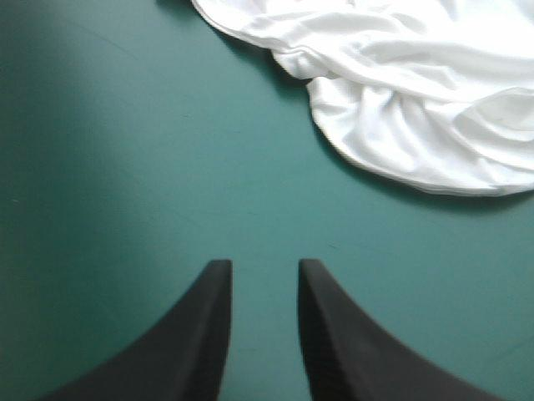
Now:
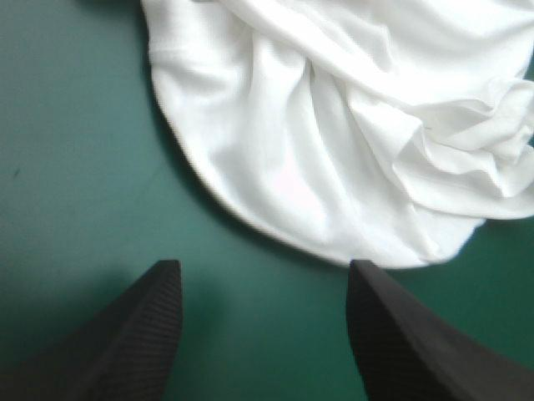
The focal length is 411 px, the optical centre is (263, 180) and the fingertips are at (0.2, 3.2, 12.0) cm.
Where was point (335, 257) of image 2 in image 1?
[419, 182]
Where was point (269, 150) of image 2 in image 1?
[369, 128]
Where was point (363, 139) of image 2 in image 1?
[436, 123]
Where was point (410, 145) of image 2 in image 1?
[465, 118]
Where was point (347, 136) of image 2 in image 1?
[427, 125]
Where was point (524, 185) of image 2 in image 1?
out of view
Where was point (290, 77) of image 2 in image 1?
[382, 98]
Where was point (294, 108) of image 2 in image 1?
[388, 114]
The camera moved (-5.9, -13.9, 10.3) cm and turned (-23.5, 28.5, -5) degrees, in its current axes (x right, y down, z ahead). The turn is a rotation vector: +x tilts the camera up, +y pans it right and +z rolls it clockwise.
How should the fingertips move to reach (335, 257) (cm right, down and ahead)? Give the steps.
Same point in image 1: (419, 182)
Lens distortion: small
Without the rotation = (419, 182) rotated by (23.5, -28.5, 5) degrees = (215, 11)
Parallax in y = 11 − 257 = -246 px
Pixels from centre = 11 − 180 = -169 px
Depth = (focal length × move down − pixels from centre × move ahead) / parallax = (411 × (-13.9) − (-169) × 10.3) / (-246) = (-5712.9 − (-1740.7)) / (-246) = -3972.2 / (-246) = 16.1 cm
Right of the camera = (x − centre x) × depth / focal length = (335 − 263) × 16.1 / 411 = 2.8 cm
Down from the camera = (y − centre y) × depth / focal length = (257 − 180) × 16.1 / 411 = 3.0 cm
Offset = (right, down, depth) − fingertips = (2.8, 3.0, 16.1) − (0.2, 3.2, 12.0) = (2.6, -0.2, 4.1) cm
Between the fingers? no
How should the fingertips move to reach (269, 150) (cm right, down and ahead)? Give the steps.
Same point in image 1: (369, 128)
Lens distortion: small
Without the rotation = (369, 128) rotated by (23.5, -28.5, 5) degrees = (171, -65)
Parallax in y = -65 − 150 = -215 px
Pixels from centre = -65 − 180 = -245 px
Depth = (focal length × move down − pixels from centre × move ahead) / parallax = (411 × (-13.9) − (-245) × 10.3) / (-215) = (-5712.9 − (-2523.5)) / (-215) = -3189.4 / (-215) = 14.8 cm
Right of the camera = (x − centre x) × depth / focal length = (269 − 263) × 14.8 / 411 = 0.2 cm
Down from the camera = (y − centre y) × depth / focal length = (150 − 180) × 14.8 / 411 = -1.1 cm
Offset = (right, down, depth) − fingertips = (0.2, -1.1, 14.8) − (0.2, 3.2, 12.0) = (0.0, -4.3, 2.8) cm
Between the fingers? no
